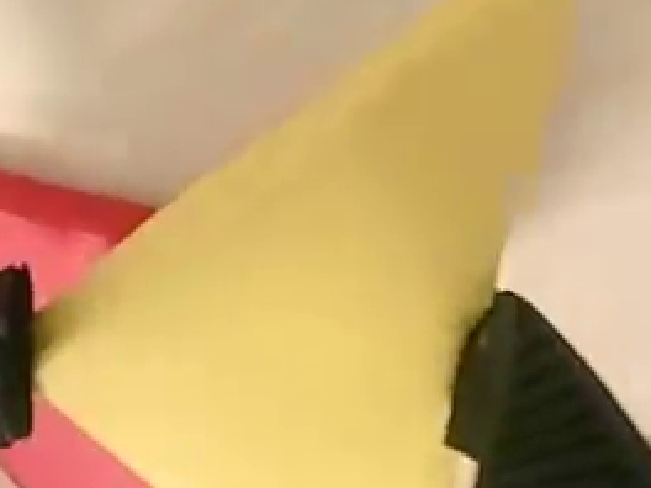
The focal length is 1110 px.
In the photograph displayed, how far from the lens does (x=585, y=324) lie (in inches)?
5.84

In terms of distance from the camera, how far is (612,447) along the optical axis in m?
0.104

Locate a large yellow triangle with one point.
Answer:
(343,284)

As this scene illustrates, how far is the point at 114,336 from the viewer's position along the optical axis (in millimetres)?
119

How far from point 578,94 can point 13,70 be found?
0.069 meters

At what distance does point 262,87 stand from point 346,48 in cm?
1.1

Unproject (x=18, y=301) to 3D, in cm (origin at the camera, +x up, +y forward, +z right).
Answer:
(-0.6, 11.6, -3.2)

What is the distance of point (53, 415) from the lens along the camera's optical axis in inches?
6.03

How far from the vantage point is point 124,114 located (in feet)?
0.455

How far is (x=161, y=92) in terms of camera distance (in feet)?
0.448

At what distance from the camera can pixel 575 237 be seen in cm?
14.2

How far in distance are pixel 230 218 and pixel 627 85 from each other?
0.051 meters

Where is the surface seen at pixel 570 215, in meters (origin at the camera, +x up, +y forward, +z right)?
(0.004, 0.141, 0.029)

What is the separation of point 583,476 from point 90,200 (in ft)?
0.231

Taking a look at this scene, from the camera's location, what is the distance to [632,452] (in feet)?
0.341
